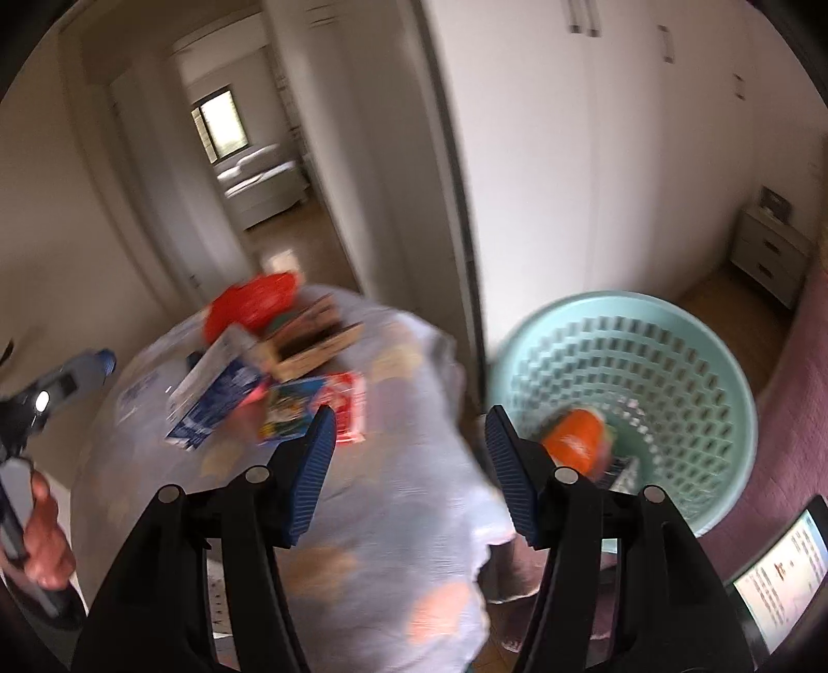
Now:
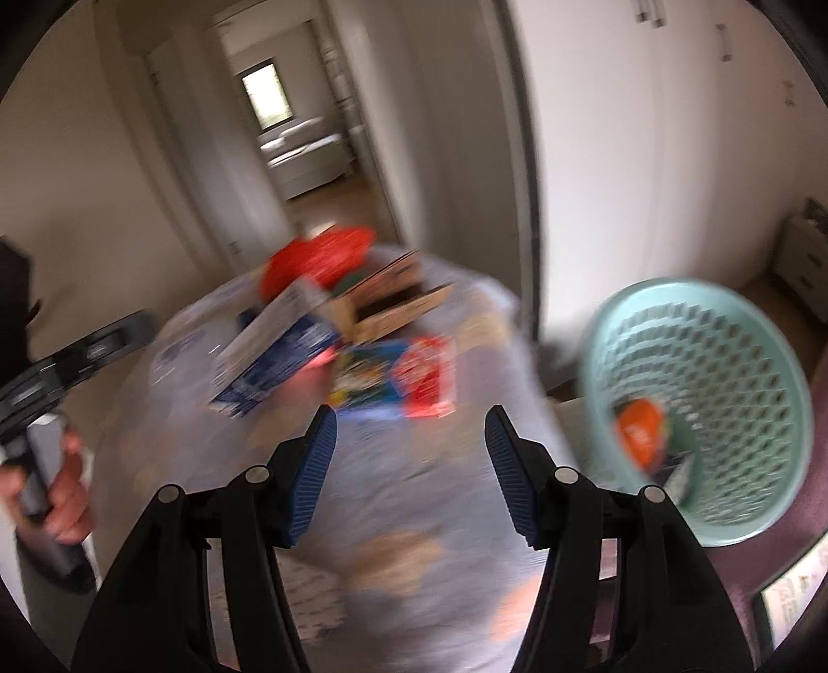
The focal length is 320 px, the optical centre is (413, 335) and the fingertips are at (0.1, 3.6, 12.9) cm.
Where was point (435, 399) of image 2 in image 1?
[347, 429]
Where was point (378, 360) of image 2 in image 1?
[300, 396]
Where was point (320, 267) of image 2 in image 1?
[252, 311]
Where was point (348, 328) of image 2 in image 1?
[272, 368]
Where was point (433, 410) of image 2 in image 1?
[347, 438]
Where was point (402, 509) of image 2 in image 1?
[324, 526]
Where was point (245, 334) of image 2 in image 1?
[191, 375]
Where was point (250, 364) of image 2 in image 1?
[195, 403]
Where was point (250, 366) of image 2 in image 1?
[195, 405]
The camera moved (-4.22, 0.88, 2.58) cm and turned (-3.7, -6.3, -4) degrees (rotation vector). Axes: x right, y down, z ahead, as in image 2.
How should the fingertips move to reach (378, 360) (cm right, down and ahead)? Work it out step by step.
Match in image 1: (300, 396)
Lens distortion: too large to triangulate
Estimated depth ≈ 23.4 cm
Right of the camera = (x - centre x) × depth / focal length = (378 - 413) × 23.4 / 320 = -2.6 cm
Down from the camera = (y - centre y) × depth / focal length = (360 - 335) × 23.4 / 320 = 1.8 cm
Offset = (right, down, depth) - fingertips = (-2.6, 1.8, 23.4) - (0.1, 3.6, 12.9) = (-2.7, -1.8, 10.5) cm
Between the fingers? no
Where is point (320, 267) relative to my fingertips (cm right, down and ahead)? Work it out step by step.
Match in image 1: (252, 311)
Lens distortion: too large to triangulate
Estimated depth ≈ 29.6 cm
Right of the camera ≈ -9.0 cm
Down from the camera ≈ -6.6 cm
Offset = (right, down, depth) - fingertips = (-9.0, -6.6, 29.6) - (0.1, 3.6, 12.9) = (-9.1, -10.2, 16.7) cm
Between the fingers? no
